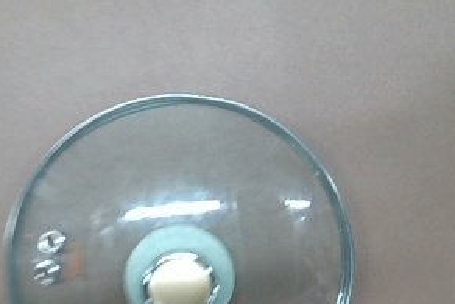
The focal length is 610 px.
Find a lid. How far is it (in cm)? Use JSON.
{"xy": [179, 181], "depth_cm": 41.4}
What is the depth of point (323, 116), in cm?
41.3
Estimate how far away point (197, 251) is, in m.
0.394
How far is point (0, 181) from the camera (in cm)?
41.0
